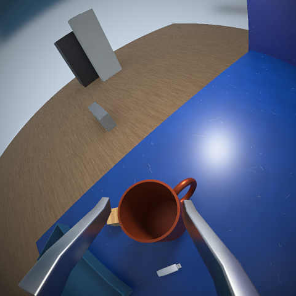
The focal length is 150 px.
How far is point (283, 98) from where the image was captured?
0.295 metres

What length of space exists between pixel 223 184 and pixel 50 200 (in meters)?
1.884

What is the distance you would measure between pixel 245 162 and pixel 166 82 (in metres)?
1.954

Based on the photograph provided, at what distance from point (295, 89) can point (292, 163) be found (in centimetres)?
29.0

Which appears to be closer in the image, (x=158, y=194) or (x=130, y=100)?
(x=158, y=194)

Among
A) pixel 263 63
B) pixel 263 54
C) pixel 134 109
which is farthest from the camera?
pixel 134 109

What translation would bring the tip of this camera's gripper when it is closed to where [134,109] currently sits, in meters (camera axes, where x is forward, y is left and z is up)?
(1.688, 0.171, 0.534)

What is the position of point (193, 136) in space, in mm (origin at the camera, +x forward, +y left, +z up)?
(329, -101, 26)

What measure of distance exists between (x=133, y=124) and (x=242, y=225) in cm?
156.8

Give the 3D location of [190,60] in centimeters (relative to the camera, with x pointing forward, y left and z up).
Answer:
(215.2, -68.6, 143.9)

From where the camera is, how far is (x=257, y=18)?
331 mm

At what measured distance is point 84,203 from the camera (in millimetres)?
326

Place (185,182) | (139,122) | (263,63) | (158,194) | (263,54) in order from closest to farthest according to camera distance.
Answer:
(185,182) → (158,194) → (263,63) → (263,54) → (139,122)

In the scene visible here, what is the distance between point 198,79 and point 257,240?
200.1cm

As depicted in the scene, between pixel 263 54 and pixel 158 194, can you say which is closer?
pixel 158 194

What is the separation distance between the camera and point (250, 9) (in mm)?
320

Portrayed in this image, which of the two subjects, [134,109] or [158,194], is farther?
[134,109]

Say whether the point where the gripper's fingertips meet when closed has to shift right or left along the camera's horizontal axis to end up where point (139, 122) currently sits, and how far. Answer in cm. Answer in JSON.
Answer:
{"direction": "left", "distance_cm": 9.7}

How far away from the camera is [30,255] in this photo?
3.710ft

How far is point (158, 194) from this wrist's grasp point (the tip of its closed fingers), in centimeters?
8.9

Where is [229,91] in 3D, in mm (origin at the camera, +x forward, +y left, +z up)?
(371, -231, 162)

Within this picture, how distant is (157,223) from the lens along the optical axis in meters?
0.248

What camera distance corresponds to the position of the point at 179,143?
13.08 inches

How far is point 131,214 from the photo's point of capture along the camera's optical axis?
0.207 m

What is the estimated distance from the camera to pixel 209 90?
0.397 metres

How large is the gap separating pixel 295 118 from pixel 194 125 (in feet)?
0.919
